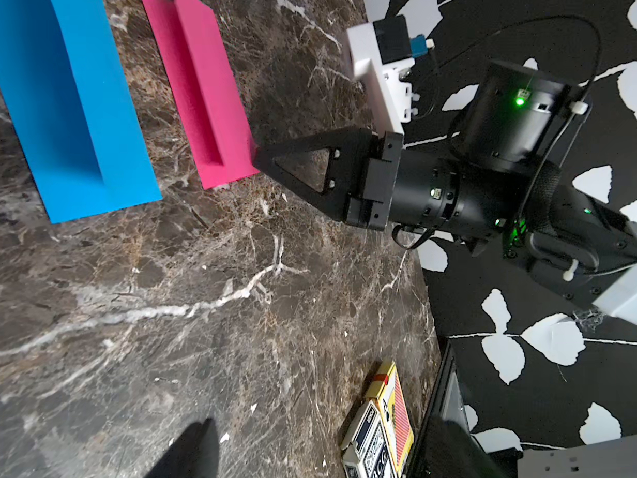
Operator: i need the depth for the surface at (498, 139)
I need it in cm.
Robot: 22.9 centimetres.
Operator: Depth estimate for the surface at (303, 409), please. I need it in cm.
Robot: 29.9 centimetres.
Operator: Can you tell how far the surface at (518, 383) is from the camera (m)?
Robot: 0.714 metres.
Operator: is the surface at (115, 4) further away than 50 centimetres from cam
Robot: No.
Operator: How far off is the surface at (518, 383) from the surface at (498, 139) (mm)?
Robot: 664 millimetres.
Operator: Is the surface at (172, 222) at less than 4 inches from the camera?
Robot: No.
